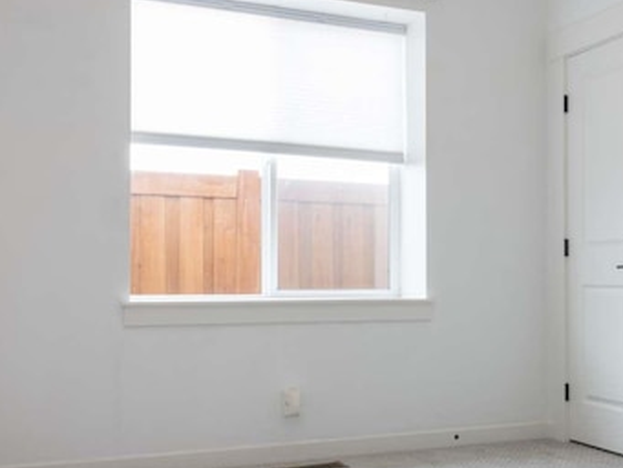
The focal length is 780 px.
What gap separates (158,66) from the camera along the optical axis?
145 inches

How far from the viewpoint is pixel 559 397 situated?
411cm

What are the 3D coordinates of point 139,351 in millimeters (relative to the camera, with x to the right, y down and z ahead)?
(-749, 517, 3436)

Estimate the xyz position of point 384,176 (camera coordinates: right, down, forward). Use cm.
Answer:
(39, -30, 417)

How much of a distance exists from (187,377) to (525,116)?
89.6 inches

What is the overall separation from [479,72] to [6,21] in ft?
7.60

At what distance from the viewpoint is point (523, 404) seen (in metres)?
4.15

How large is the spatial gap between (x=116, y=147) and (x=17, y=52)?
54 centimetres

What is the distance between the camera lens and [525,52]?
168 inches

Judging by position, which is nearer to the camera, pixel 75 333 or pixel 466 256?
pixel 75 333

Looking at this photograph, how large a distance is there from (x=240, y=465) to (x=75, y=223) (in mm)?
1296

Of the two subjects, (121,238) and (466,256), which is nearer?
(121,238)

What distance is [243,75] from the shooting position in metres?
3.82

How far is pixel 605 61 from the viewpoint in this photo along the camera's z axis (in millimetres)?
3879

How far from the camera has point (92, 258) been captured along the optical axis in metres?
3.39

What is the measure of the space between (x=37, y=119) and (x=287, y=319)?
1401mm

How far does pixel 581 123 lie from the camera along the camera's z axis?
4.03 m

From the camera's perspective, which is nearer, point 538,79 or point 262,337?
point 262,337

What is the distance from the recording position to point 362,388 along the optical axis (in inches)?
150

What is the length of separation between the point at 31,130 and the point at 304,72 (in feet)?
4.38

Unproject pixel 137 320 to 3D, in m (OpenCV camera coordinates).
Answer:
(-0.76, 0.38, 3.44)
